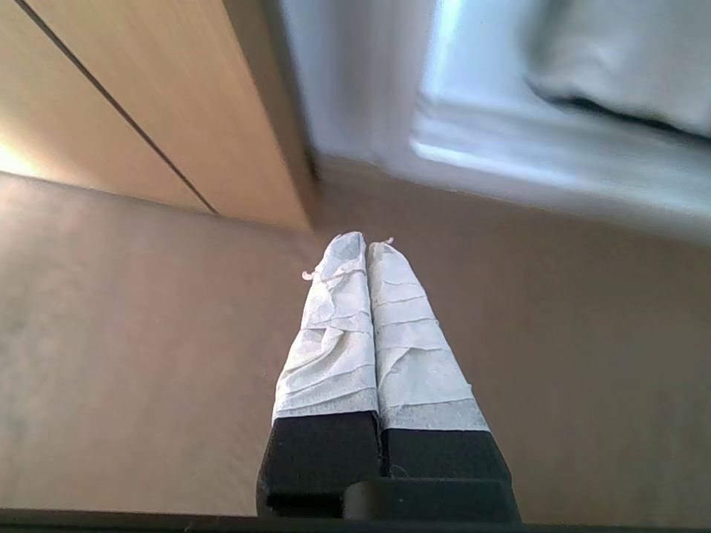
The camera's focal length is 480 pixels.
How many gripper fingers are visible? Two fingers
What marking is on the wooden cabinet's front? A thin dark line runs diagonally across it.
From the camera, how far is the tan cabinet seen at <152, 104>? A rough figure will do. 0.43 m.
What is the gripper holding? Nothing
